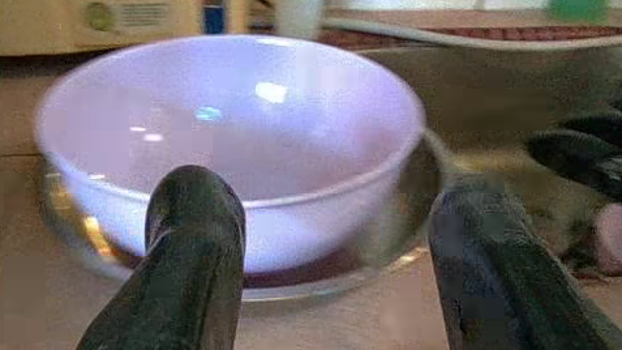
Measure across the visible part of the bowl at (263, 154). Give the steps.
True size ≈ 13.1 cm
Edge pixels: (37, 116), (396, 177)
Size in the image = √((396 − 37)² + (177 − 116)²) = 364 px
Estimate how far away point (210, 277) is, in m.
0.070
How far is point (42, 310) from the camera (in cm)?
20.1
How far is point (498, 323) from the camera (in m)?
0.069
